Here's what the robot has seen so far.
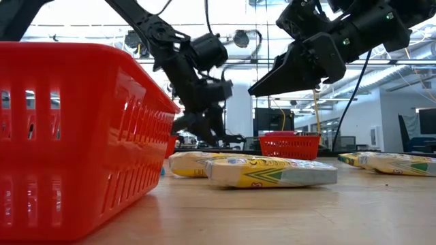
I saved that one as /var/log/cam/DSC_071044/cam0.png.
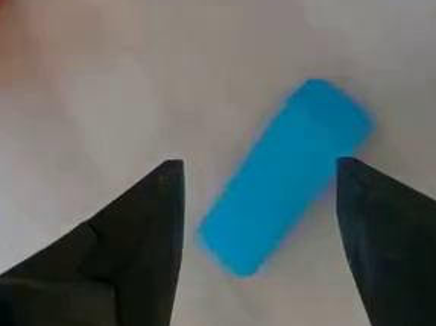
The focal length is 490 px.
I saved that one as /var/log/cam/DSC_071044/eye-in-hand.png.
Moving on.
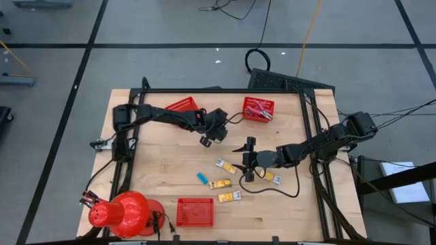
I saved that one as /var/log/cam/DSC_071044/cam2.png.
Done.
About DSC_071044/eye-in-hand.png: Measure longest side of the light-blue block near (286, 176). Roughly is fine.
6 centimetres
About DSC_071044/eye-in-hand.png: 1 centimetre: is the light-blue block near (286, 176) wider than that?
yes
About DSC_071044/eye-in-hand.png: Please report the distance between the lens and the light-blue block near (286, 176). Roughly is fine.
13 centimetres
